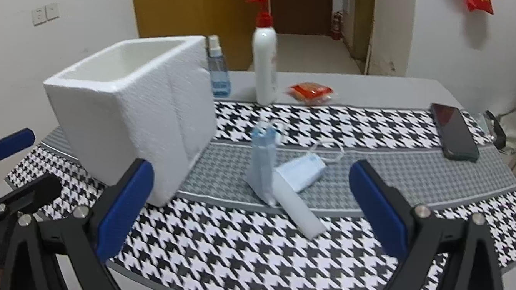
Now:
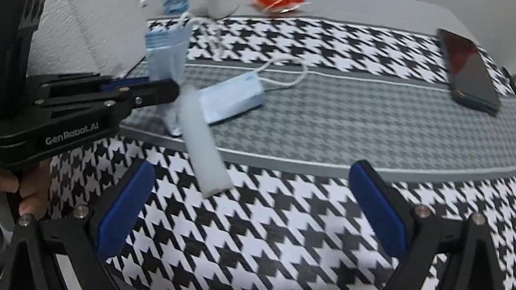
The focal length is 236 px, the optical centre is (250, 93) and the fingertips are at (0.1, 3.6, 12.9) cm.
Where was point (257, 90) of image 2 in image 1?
[322, 166]
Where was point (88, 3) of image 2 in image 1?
[183, 94]
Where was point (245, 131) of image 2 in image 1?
[320, 195]
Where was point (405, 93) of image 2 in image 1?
[413, 158]
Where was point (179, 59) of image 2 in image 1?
[273, 153]
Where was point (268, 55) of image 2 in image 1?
[317, 139]
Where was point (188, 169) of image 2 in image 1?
[290, 225]
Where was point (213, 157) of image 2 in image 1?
[309, 214]
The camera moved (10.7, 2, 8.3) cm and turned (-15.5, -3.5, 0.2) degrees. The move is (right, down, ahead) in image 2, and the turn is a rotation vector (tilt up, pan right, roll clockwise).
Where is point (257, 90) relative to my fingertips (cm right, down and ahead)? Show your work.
Match in image 1: (322, 166)
Lens distortion: too large to triangulate
Depth by eye ≈ 20.5 cm
Right of the camera = (x - centre x) * depth / focal length = (257 - 250) * 20.5 / 236 = 0.6 cm
Down from the camera = (y - centre y) * depth / focal length = (90 - 93) * 20.5 / 236 = -0.3 cm
From the fingertips = (right, down, depth) - fingertips = (0.6, -0.3, 20.5) - (0.1, 3.6, 12.9) = (0.5, -3.9, 7.6) cm
If I closed now, would that point be between the fingertips? no
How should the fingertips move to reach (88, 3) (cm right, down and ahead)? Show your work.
Match in image 1: (183, 94)
Lens distortion: too large to triangulate
Depth by eye ≈ 19.3 cm
Right of the camera ≈ -17.2 cm
Down from the camera ≈ -9.5 cm
From the fingertips = (right, down, depth) - fingertips = (-17.2, -9.5, 19.3) - (0.1, 3.6, 12.9) = (-17.3, -13.1, 6.4) cm
If I closed now, would that point be between the fingertips? no
